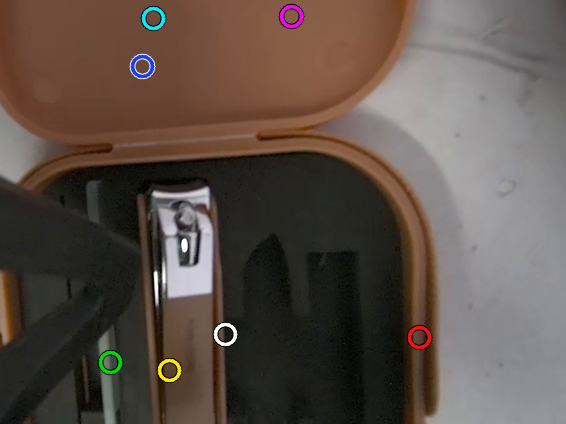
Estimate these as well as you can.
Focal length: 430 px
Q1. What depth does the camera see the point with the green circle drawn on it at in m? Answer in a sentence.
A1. The depth is 0.105 m.

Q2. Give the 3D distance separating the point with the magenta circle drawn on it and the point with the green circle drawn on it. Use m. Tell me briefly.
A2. approx 0.093 m

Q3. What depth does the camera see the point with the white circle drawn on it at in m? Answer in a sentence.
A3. That's 0.110 m.

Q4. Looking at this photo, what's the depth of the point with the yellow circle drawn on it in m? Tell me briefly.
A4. Roughly 0.101 m from the viewpoint.

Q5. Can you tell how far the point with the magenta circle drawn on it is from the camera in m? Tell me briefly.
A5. Maybe 0.109 m.

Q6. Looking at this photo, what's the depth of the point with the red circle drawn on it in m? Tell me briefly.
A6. Approximately 0.114 m.

